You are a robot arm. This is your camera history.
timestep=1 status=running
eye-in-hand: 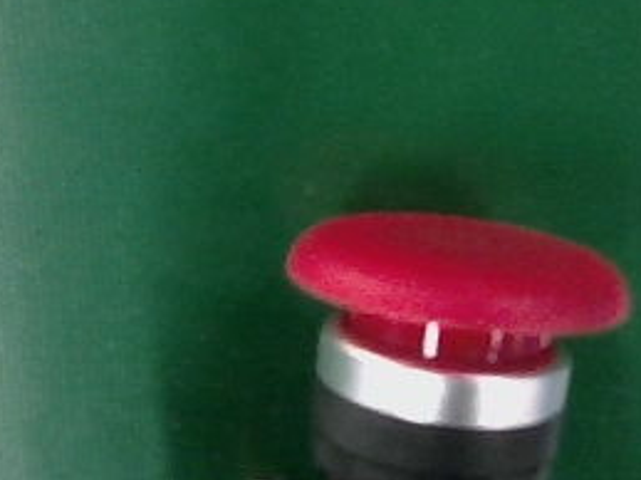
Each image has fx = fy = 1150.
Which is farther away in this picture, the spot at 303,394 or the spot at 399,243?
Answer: The spot at 303,394
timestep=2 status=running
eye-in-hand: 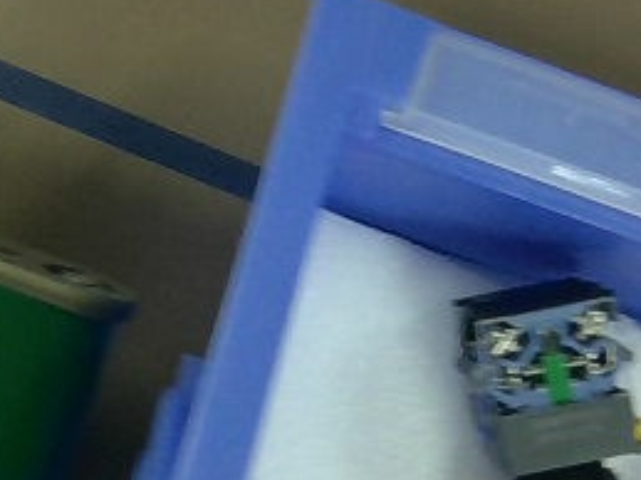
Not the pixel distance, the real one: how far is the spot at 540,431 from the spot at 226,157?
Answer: 11.2 cm
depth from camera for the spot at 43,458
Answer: 25.3 cm
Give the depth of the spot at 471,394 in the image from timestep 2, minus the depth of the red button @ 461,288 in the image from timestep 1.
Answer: 16.0 cm
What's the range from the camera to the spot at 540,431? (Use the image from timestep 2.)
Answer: 27.3 cm
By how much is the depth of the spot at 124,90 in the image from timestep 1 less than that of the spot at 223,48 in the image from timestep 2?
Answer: 16.7 cm
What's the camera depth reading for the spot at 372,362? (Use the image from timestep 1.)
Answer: 13.4 cm
